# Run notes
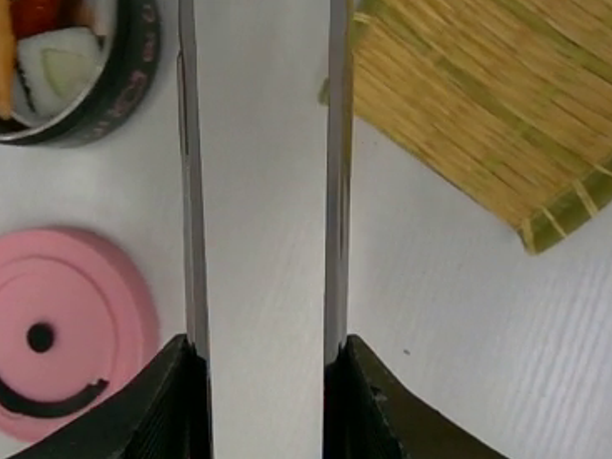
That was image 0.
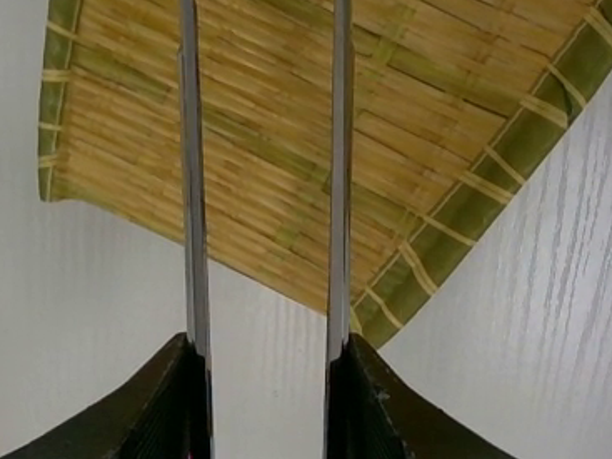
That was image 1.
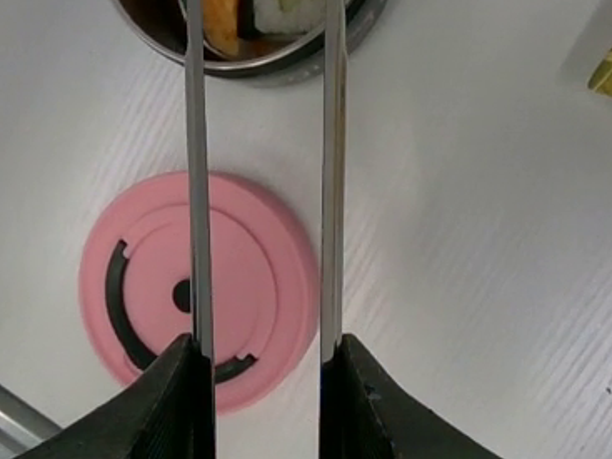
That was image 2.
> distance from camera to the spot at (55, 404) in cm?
35.9
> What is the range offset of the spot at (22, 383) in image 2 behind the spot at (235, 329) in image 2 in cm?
4.9
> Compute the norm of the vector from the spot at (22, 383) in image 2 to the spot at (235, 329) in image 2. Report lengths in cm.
14.2
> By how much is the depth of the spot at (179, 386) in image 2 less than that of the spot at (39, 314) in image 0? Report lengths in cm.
24.4
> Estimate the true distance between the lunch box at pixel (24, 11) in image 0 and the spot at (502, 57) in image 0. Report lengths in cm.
24.2
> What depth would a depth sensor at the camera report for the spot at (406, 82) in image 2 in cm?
30.4
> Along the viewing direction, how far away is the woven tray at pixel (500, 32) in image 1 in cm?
19.7
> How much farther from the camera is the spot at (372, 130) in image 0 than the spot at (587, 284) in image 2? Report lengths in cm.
4.5
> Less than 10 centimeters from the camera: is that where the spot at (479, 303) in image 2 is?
nope
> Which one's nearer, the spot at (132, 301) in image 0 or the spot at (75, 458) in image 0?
spot at (75, 458) in image 0
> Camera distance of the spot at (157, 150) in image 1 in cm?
21.4
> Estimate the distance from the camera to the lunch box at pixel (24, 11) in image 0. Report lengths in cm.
33.6
